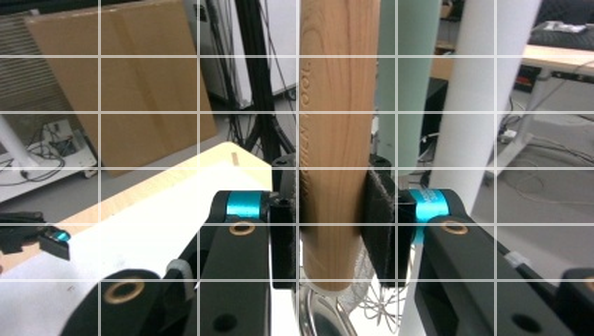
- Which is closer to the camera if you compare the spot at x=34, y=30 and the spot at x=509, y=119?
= spot at x=34, y=30
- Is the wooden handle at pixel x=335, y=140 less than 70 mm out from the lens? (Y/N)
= N
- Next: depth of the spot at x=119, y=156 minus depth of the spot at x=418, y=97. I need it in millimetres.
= 1710
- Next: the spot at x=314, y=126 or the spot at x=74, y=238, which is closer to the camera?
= spot at x=314, y=126
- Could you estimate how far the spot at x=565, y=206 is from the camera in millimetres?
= 1352
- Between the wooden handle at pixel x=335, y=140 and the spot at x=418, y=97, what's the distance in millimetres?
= 74
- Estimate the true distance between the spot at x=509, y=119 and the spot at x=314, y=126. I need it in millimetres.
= 2284
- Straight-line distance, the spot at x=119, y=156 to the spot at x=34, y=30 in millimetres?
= 737
